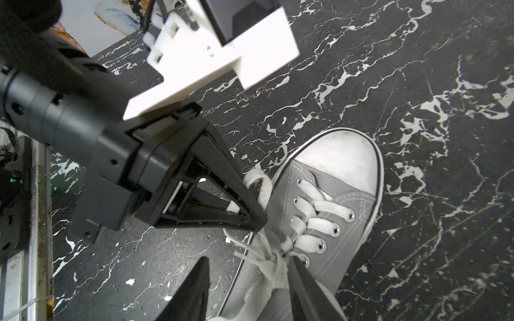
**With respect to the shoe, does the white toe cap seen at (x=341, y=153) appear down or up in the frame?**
up

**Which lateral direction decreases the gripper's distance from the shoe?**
right

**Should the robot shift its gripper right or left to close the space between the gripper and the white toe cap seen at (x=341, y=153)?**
right

